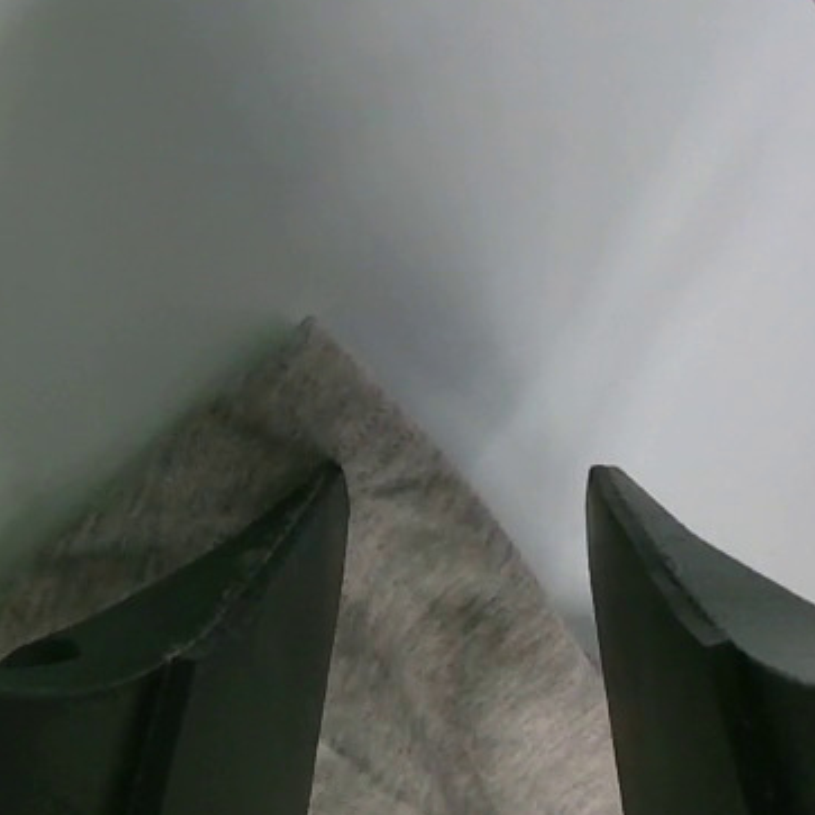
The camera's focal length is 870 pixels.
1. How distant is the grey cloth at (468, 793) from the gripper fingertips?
5.9 cm
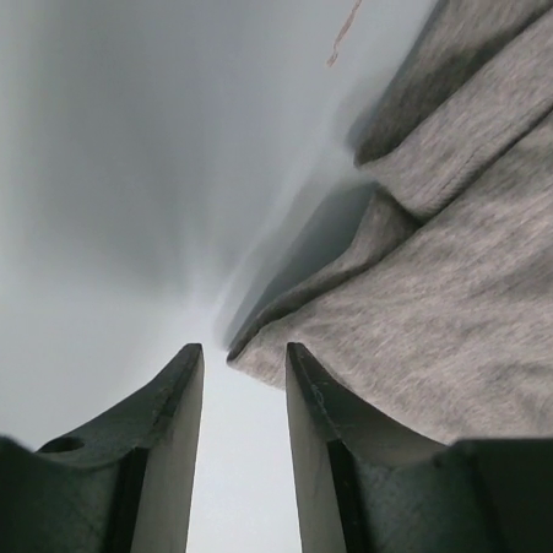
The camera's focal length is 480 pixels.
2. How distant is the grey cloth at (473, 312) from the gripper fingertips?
8.5 cm
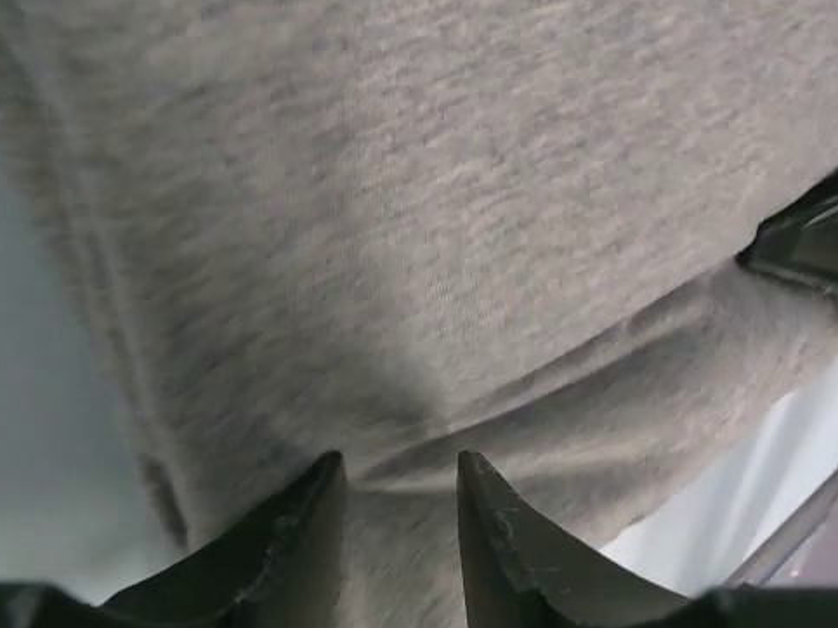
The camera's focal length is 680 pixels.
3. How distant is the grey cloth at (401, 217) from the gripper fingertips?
5.4 cm
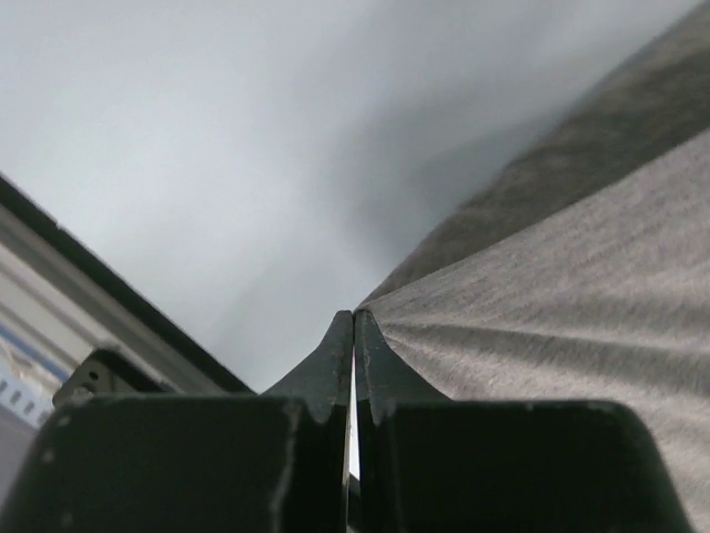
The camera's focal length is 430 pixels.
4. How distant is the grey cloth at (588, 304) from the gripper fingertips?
9.1 cm
